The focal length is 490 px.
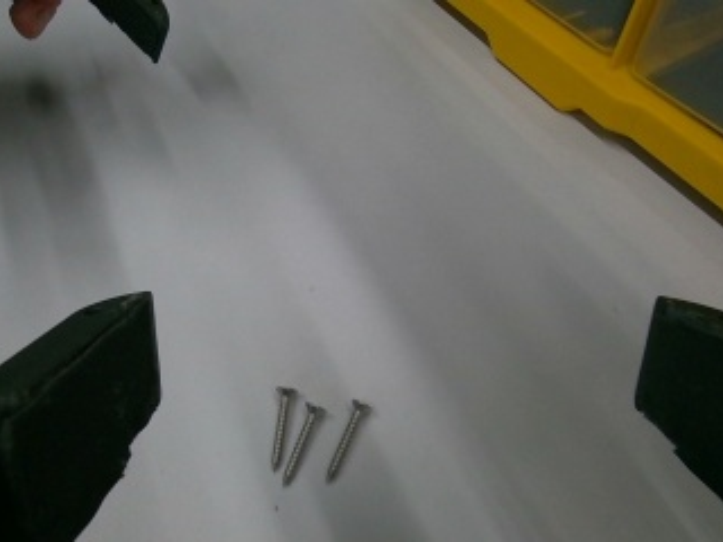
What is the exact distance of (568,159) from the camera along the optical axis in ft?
0.681

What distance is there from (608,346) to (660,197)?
72mm

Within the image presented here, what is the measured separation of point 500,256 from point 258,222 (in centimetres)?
9.5

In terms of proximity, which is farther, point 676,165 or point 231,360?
point 676,165

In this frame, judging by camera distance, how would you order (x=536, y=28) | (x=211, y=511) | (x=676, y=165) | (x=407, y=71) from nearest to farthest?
(x=211, y=511) → (x=676, y=165) → (x=536, y=28) → (x=407, y=71)

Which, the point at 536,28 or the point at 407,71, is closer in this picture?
the point at 536,28

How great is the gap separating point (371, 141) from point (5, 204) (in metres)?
0.164

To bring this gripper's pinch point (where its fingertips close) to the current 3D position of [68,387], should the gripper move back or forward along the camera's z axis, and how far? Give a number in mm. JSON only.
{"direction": "back", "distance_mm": 50}

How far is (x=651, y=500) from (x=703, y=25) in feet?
0.495

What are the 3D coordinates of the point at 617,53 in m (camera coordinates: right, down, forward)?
(0.099, -0.084, 0.192)

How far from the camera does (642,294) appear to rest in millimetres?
171

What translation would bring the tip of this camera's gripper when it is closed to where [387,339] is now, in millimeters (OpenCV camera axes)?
(3, 17, 54)

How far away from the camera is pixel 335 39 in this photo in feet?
0.865

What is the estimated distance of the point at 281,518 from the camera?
138 mm

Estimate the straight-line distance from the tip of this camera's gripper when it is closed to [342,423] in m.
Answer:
0.058

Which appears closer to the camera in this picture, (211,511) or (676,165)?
(211,511)

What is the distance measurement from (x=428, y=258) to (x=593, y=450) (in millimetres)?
81

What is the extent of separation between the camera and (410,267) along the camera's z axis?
0.596 ft

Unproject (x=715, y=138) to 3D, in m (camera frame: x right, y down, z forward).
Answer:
(0.125, -0.047, 0.176)

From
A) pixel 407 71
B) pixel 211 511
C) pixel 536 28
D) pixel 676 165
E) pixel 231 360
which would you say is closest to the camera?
pixel 211 511

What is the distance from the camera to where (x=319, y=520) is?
137 millimetres

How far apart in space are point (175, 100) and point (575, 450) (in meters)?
0.230

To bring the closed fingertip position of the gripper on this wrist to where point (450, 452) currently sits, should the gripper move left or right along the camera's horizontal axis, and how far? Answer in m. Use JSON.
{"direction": "right", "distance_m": 0.021}

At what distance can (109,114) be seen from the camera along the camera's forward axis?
0.786 feet

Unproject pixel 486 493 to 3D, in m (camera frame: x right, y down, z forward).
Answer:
(0.035, 0.063, 0.139)

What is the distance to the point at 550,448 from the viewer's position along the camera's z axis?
145 millimetres

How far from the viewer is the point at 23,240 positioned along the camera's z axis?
0.198 metres
